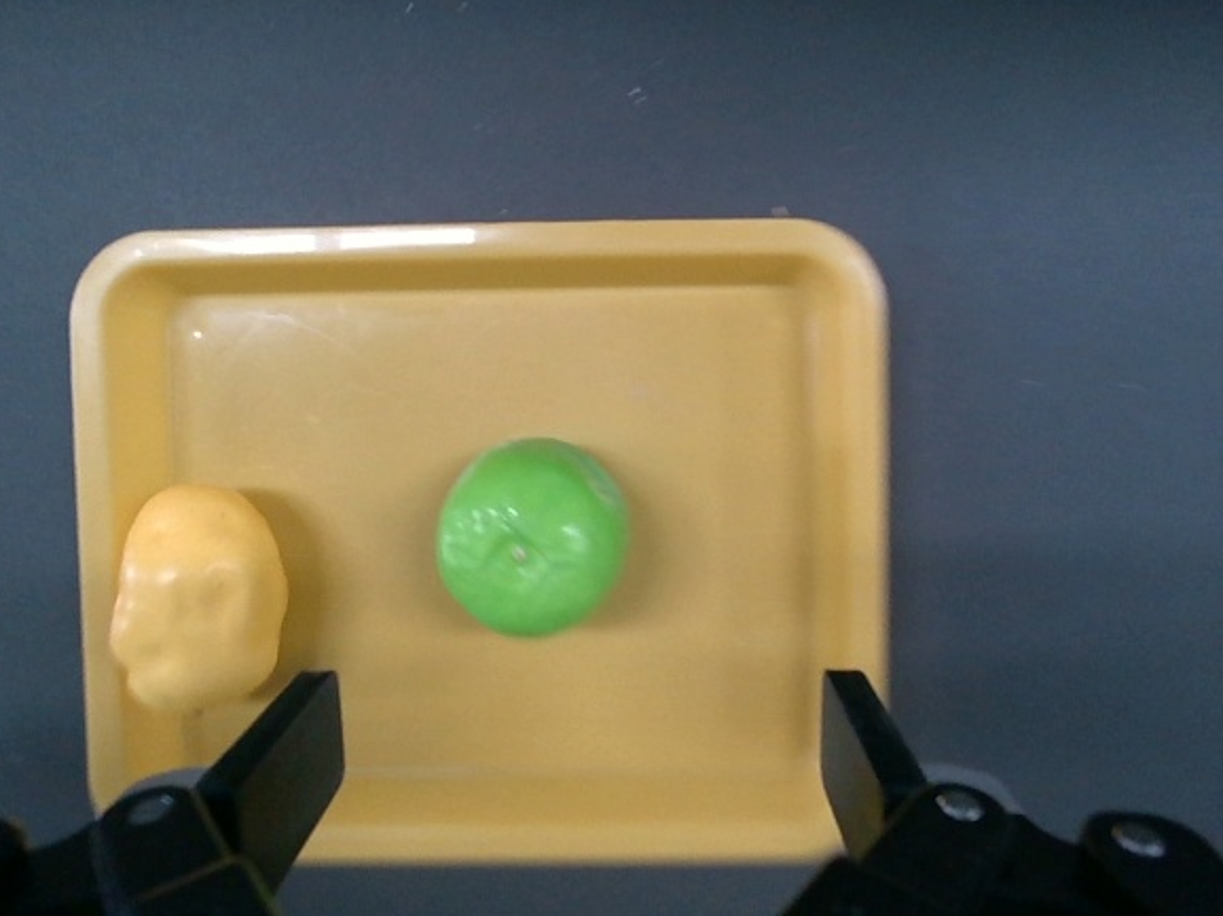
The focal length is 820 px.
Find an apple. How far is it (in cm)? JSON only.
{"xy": [534, 538], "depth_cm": 30.2}
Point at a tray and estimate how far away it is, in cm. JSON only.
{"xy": [699, 369], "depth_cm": 35.7}
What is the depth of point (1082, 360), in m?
0.36
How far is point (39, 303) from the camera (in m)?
0.36
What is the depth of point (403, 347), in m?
0.36
